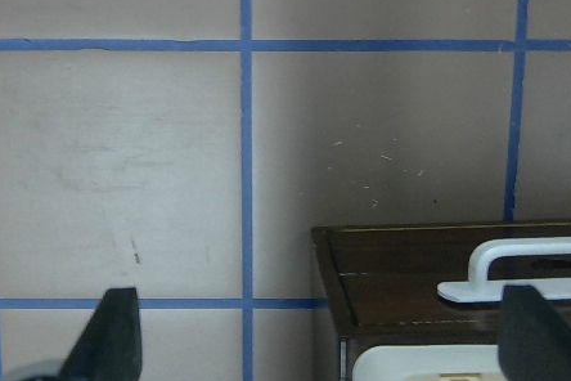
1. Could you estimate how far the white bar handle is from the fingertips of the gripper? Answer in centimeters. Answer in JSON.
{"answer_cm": 29.3}
